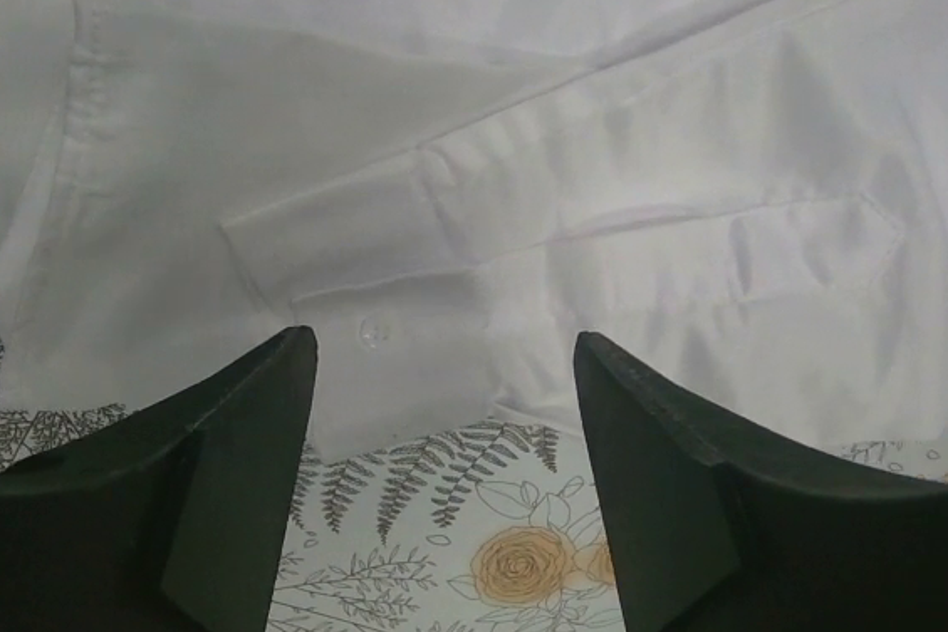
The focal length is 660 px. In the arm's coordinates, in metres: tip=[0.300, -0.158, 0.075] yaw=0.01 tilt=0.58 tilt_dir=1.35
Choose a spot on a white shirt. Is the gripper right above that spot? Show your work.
White shirt: at (596, 42)
Going straight down, the gripper lands at: (417, 270)
Offset right in the picture: about 0.051 m
Offset up in the picture: about 0.066 m
Picture right, in the arm's axes = (cos(yaw), sin(yaw)) = (cos(0.01), sin(0.01)) = (1.000, 0.010)
Picture up, in the arm's axes = (-sin(yaw), cos(yaw)) = (-0.010, 1.000)
Move = offset right * picture right + offset up * picture up = 0.051 * (1.000, 0.010) + 0.066 * (-0.010, 1.000) = (0.050, 0.067) m
New position = tip + move = (0.300, -0.158) + (0.050, 0.067) = (0.350, -0.091) m
Distance to move = sqrt(0.050^2 + 0.067^2) = 0.084 m
Lined up (within 0.02 m)? 0.084 >= 0.02, so no
